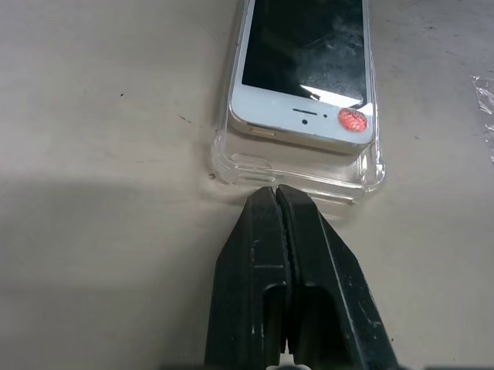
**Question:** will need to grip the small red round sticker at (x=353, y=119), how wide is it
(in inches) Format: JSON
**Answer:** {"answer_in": 0.5}

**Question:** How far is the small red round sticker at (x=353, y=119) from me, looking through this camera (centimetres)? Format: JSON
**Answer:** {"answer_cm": 11.4}

